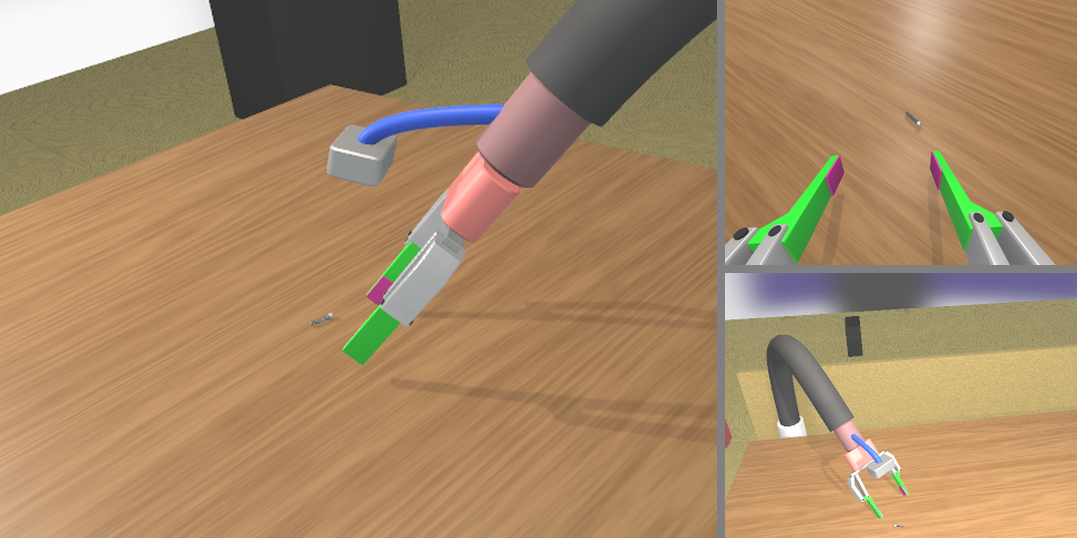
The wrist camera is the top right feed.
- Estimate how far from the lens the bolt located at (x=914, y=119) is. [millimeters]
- 149 mm
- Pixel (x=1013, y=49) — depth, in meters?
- 0.17 m
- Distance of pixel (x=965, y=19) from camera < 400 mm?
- yes
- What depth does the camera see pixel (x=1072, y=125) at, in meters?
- 0.14 m
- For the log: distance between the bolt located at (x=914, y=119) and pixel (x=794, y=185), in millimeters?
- 146 mm
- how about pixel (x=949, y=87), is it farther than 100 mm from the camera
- yes
